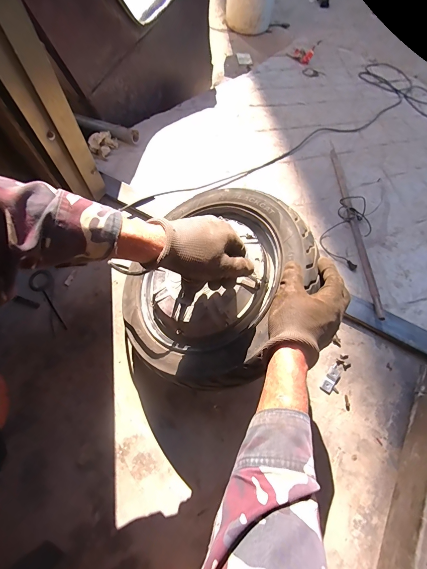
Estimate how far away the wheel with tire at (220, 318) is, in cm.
50.7
